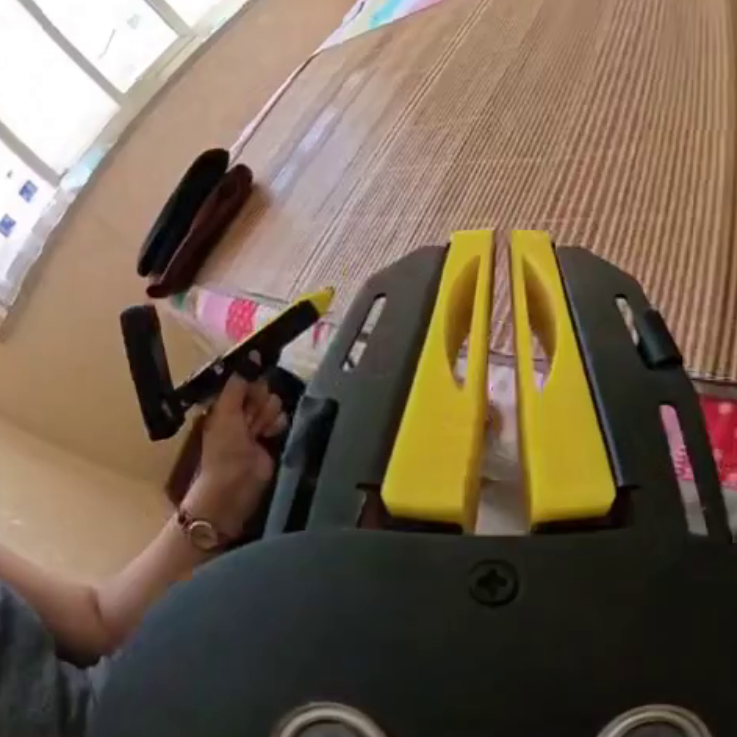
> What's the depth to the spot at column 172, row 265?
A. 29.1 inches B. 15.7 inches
A
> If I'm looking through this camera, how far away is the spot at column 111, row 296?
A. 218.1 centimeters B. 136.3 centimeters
B
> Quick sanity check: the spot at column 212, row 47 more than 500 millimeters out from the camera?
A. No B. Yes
B
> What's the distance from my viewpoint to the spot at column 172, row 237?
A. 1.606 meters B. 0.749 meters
B
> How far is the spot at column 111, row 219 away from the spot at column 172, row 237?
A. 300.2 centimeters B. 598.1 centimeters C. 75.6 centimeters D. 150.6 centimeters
C
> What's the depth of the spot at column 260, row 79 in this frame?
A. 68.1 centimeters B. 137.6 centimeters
B
